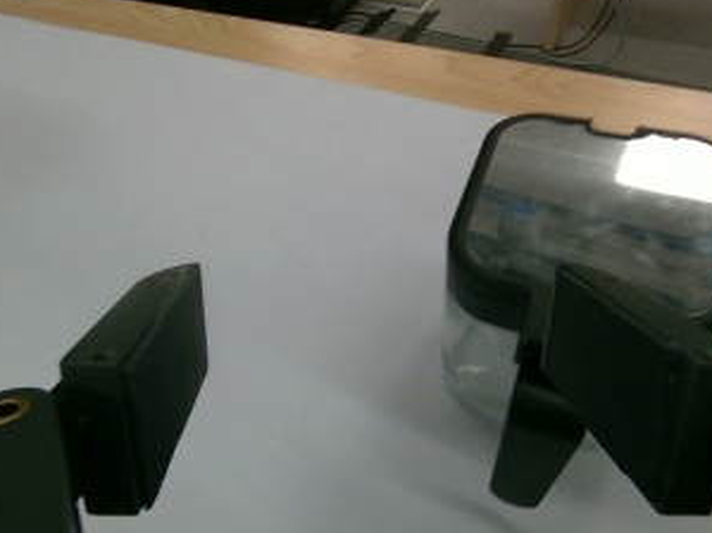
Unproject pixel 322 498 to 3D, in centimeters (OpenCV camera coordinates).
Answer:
(-1.3, 8.7, 19.2)

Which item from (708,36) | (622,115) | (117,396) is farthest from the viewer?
(708,36)

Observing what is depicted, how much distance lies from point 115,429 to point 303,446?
14.9 centimetres

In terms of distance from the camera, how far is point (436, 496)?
0.619 ft

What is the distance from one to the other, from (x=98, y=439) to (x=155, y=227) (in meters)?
0.238

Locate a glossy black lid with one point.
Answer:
[598, 239]

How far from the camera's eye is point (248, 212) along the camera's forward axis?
285 mm

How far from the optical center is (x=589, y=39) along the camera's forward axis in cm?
160.1

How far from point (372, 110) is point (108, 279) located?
0.186 metres

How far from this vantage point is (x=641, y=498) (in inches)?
7.16

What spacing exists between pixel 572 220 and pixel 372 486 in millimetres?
119

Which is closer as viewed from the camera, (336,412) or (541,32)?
(336,412)

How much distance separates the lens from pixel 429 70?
0.379 meters

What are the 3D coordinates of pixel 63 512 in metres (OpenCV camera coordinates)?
(-0.029, 0.024, 0.049)

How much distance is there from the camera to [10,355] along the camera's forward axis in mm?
244

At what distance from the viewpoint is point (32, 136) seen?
35.2 centimetres

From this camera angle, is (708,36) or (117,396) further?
(708,36)

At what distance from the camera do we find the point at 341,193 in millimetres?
286
